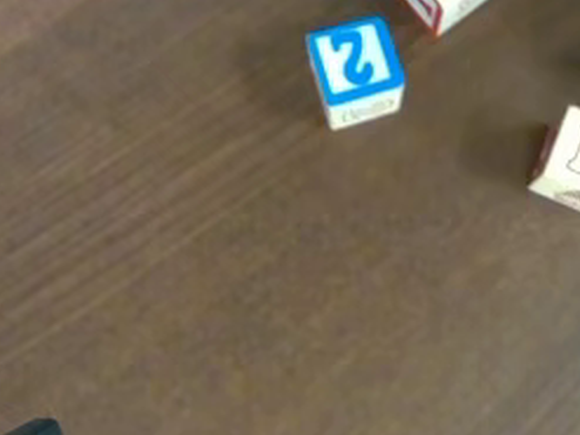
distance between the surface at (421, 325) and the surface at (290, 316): 50 millimeters
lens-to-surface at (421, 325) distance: 292 millimeters
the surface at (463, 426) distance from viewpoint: 285 millimeters
